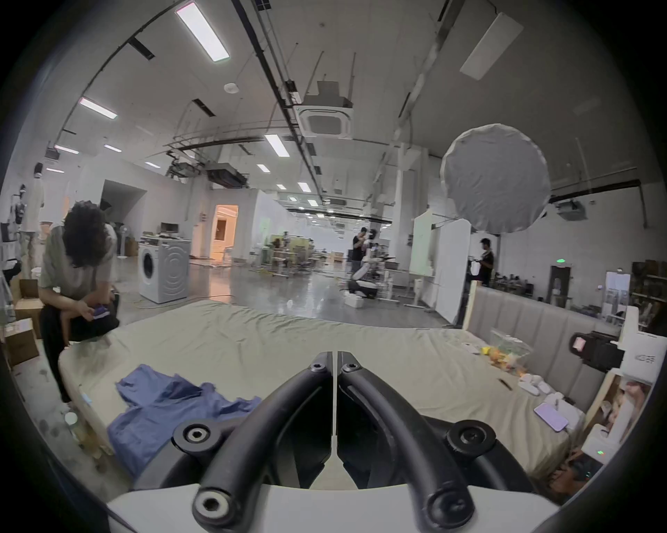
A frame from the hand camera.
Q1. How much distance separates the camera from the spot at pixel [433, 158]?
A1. 6.06 meters

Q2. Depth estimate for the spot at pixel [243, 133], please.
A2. 5.56 meters

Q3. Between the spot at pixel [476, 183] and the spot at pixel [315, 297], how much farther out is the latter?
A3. 2.80 meters

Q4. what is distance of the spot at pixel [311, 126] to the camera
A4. 3.11 meters

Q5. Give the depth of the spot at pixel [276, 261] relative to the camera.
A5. 6.60 meters

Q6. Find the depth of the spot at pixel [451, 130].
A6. 4.32 meters

